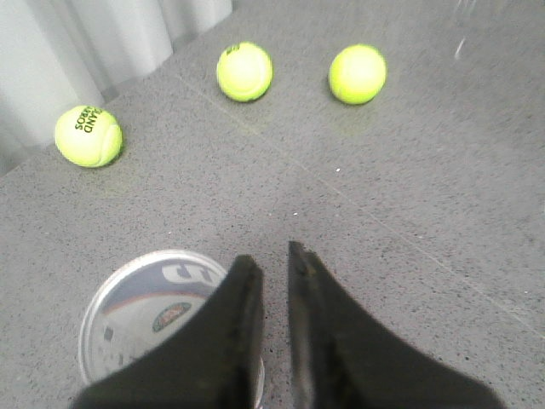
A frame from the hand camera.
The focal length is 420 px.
* **the surface at 102,158 camera distance:** 46.0 cm.
* **the surface at 244,193 z distance from camera:** 46.1 cm.
* **farthest of the surface at 230,394 and the surface at 111,216:** The surface at 111,216.
* **camera-to-surface at 510,355 distance:** 37.0 cm.
* **the surface at 249,161 or the surface at 393,326 nearer camera:** The surface at 393,326.
* **the surface at 249,161 → the surface at 102,158 length:** 16.2 cm.
